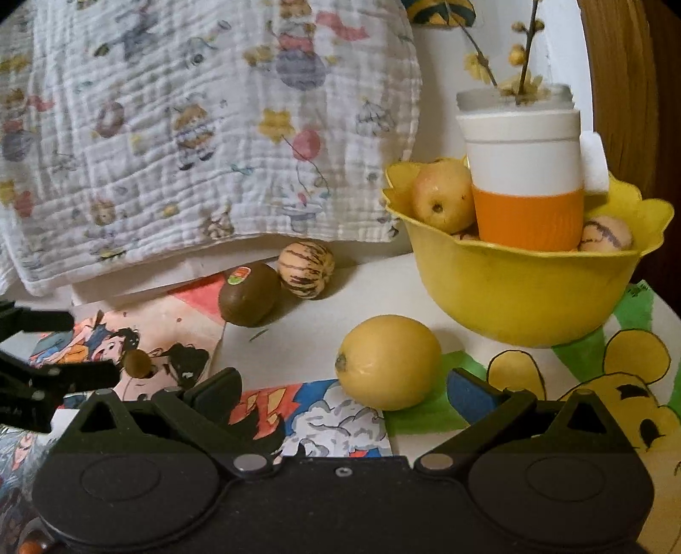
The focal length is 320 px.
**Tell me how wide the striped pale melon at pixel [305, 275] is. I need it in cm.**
That'd be about 5.2 centimetres.

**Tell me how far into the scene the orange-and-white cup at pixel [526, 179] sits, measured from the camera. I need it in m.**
0.149 metres or so.

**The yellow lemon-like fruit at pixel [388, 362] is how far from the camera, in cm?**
The depth is 15.5 centimetres.

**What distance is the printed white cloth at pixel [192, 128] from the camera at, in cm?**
Roughly 22.1 centimetres from the viewpoint.

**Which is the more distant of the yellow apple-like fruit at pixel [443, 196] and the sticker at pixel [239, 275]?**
The sticker is the more distant one.

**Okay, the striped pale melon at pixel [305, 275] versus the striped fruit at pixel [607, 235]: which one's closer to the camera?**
The striped fruit is nearer.

